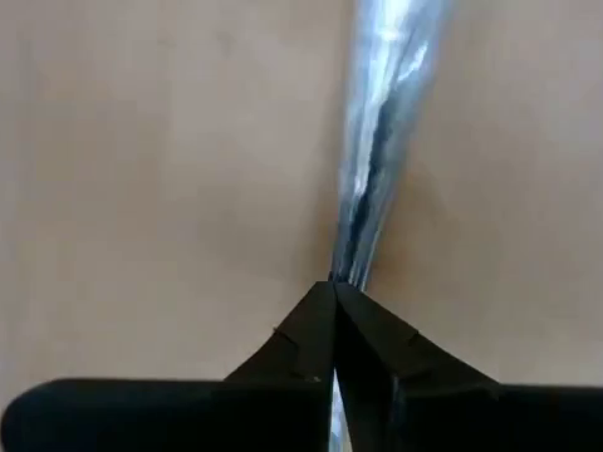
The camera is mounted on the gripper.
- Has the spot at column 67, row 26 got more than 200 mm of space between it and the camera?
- no
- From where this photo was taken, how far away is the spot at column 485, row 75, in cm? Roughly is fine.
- 10 cm
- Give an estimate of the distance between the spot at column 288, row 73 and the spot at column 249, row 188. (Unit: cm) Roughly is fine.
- 3 cm
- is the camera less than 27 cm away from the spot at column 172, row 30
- yes
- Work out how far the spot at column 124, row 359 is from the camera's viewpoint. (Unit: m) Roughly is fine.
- 0.13 m
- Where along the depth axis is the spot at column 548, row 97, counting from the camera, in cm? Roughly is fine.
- 10 cm
